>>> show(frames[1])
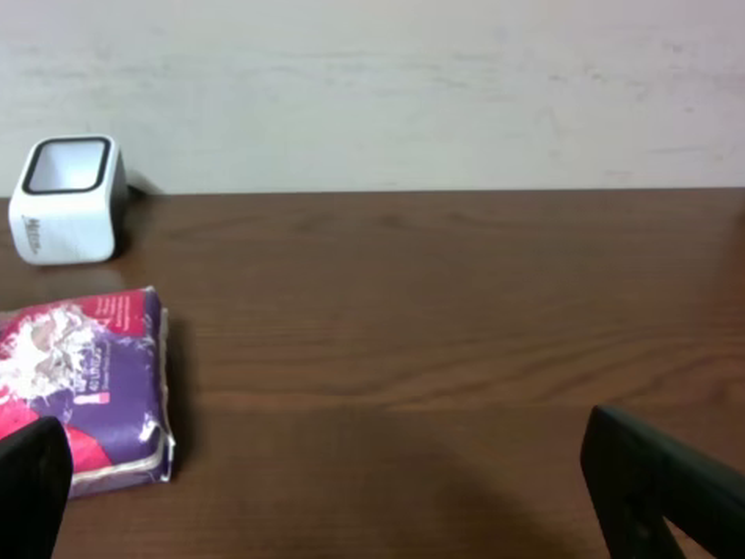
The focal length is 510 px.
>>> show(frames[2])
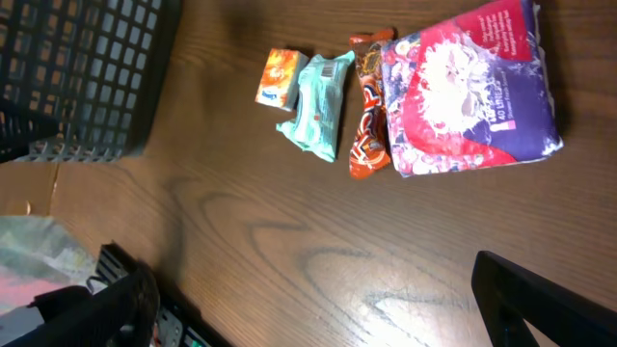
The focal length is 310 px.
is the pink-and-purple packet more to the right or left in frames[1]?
Left.

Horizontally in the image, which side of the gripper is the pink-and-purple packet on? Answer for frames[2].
Right.

